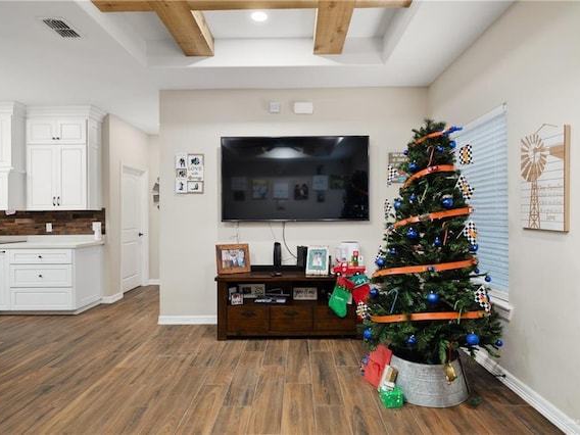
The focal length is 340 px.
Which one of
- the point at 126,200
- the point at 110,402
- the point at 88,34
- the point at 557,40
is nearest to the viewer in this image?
the point at 557,40

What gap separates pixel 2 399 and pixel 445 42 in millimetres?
4131

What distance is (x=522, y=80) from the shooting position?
2.16m

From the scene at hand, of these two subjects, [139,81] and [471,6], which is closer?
[471,6]

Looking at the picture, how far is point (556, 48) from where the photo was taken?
187cm

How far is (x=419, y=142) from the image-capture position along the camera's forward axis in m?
2.22

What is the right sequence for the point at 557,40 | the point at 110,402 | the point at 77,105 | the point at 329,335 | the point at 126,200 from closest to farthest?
the point at 557,40
the point at 110,402
the point at 329,335
the point at 77,105
the point at 126,200

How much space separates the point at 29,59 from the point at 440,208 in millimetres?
3689

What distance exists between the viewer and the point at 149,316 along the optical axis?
13.4ft

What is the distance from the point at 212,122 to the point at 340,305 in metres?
2.38

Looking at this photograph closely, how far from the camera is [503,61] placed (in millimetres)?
2343

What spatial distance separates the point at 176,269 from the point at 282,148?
177 cm

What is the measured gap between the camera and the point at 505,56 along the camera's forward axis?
2.32 metres

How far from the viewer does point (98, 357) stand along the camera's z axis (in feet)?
9.49

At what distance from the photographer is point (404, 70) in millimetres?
3278

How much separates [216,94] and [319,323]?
2.66 m

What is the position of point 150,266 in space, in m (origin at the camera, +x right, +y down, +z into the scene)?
(-2.39, 0.83, 5.83)

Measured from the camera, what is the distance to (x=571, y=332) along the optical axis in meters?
1.78

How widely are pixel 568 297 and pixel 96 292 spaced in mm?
4965

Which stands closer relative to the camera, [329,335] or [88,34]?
[88,34]

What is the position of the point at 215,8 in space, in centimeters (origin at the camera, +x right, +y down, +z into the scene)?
(-54, -153, 248)

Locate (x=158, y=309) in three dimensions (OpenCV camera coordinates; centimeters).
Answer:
(-169, 119, 437)
